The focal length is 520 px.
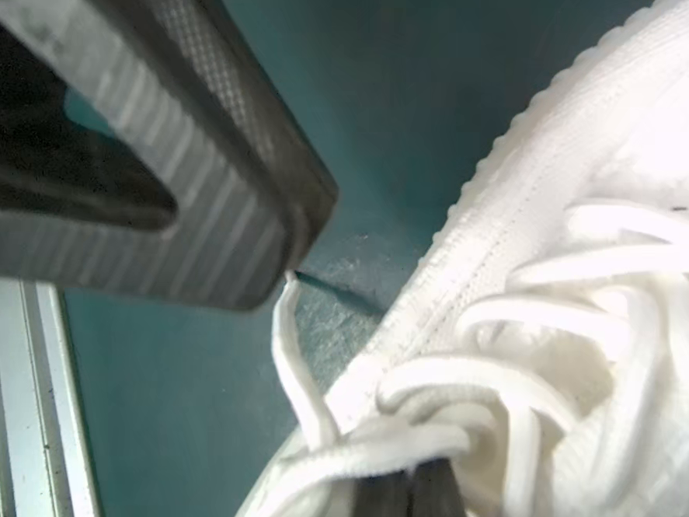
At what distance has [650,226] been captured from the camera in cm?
8.9

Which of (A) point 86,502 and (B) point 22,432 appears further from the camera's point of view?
(B) point 22,432

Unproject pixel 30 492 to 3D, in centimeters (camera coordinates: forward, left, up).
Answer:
(23.5, 12.5, -8.6)

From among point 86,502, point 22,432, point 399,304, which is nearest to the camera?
point 399,304

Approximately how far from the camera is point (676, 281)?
0.09m

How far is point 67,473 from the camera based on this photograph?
0.748 ft

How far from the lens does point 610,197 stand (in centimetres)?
10.0

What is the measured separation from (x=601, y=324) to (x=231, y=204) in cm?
6.3

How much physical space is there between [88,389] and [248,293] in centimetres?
18.9

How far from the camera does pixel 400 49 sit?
0.631ft

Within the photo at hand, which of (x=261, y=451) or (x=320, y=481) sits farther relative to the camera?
(x=261, y=451)

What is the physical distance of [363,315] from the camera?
6.98 inches

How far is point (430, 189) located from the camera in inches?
6.89

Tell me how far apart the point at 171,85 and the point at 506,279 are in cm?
7.2

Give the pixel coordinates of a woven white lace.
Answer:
(363, 452)

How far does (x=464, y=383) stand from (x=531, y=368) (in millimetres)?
12

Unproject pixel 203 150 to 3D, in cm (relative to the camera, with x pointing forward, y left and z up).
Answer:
(6.6, 1.7, 1.3)

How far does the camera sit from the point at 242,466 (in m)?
0.19
